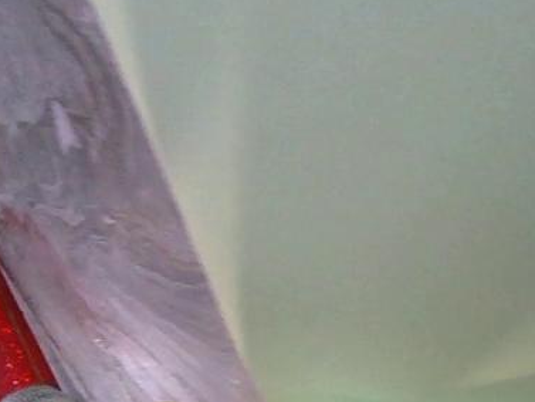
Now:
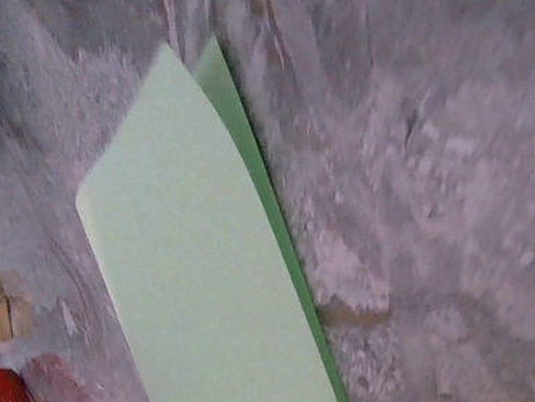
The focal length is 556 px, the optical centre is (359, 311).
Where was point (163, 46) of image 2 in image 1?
out of view
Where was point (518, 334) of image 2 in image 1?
out of view
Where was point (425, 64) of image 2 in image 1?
out of view
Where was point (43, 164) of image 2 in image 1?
out of view
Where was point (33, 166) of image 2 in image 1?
out of view
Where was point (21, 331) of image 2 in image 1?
out of view
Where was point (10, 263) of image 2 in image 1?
out of view
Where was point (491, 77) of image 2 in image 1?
out of view
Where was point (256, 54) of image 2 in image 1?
out of view
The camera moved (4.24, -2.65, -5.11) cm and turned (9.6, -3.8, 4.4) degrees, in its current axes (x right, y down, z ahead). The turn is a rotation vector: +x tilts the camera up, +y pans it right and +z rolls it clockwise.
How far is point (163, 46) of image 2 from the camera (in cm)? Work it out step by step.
Same point in image 1: out of view, so can't triangulate
Depth: about 10.9 cm
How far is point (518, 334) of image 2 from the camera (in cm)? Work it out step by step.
Same point in image 1: out of view, so can't triangulate
Depth: about 6.3 cm
